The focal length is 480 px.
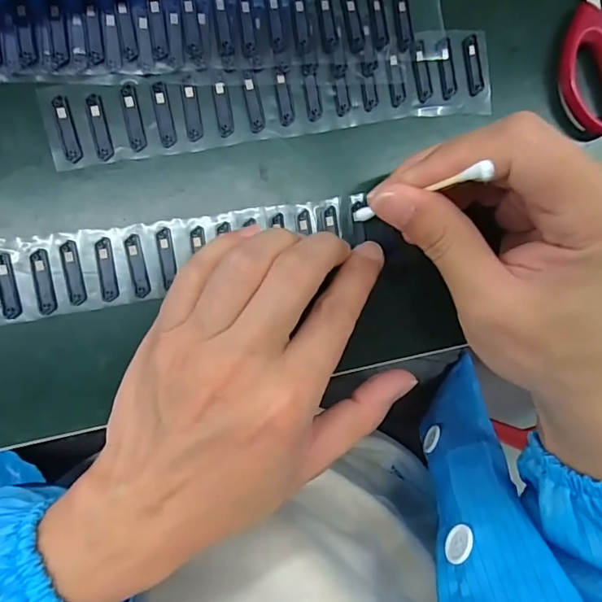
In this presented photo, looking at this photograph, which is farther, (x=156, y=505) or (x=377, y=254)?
(x=377, y=254)

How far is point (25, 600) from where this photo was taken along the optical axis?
186 millimetres

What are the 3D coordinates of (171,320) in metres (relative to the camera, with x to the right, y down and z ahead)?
(-0.051, 0.008, 0.191)

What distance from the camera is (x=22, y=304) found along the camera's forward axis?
0.683 feet

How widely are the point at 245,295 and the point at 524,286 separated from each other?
0.101 metres

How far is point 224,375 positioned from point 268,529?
0.394 feet

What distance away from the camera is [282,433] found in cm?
17.5

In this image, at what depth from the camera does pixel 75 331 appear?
21.4cm

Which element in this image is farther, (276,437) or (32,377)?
(32,377)

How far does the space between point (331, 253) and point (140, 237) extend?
0.086m

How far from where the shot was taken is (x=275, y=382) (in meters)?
0.173

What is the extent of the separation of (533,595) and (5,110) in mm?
307

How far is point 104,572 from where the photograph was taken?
0.629 ft

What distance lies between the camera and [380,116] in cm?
22.8

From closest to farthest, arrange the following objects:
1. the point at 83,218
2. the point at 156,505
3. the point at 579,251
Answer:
the point at 579,251 → the point at 156,505 → the point at 83,218

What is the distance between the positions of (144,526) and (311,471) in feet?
0.230

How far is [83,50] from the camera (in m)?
0.202

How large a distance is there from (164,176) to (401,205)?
0.104 metres

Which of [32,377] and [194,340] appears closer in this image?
[194,340]

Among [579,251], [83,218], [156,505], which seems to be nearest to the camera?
[579,251]

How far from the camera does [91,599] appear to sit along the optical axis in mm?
193

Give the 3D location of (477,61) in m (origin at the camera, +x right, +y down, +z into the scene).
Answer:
(0.084, -0.114, 0.231)

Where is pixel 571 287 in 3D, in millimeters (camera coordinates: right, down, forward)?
(94, -5, 168)
